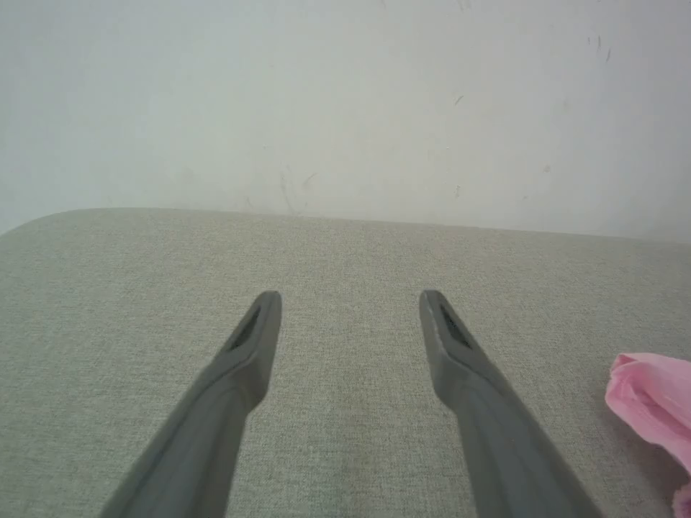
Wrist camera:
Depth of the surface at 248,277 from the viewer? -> 299mm
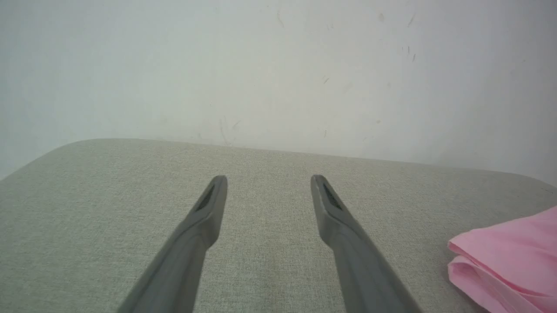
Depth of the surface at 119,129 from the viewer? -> 552mm
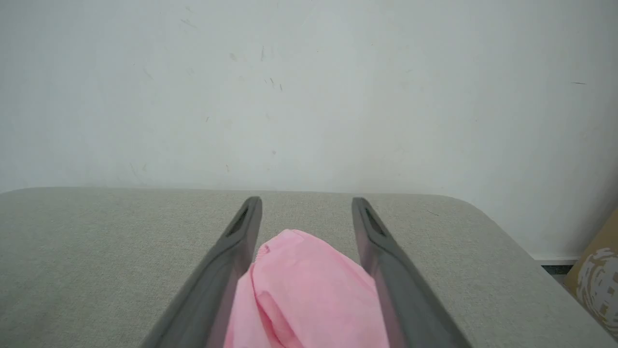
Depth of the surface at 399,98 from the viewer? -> 514mm
